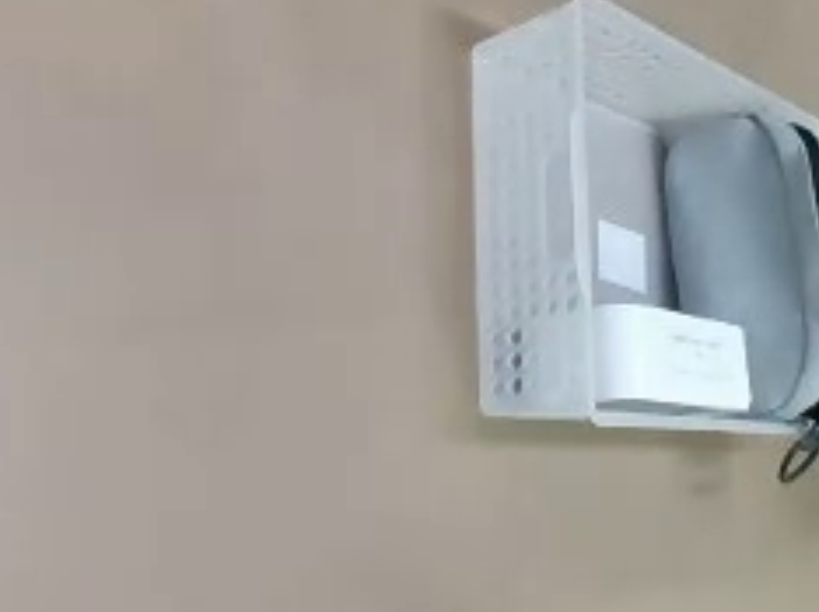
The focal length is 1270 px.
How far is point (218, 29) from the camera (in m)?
0.498
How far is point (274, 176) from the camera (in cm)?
52.3
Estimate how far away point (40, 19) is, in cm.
42.6
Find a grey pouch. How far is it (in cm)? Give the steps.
Position in the image: (757, 257)
Opposite edges: (734, 118), (794, 477)
Span in pixels = sqrt((794 - 734)^2 + (477 - 118)^2) = 364 px
Actual span: about 22.3 cm
Distance from the camera = focal length * actual span / span in pixels = 1270 * 22.3 / 364 = 77.8 cm
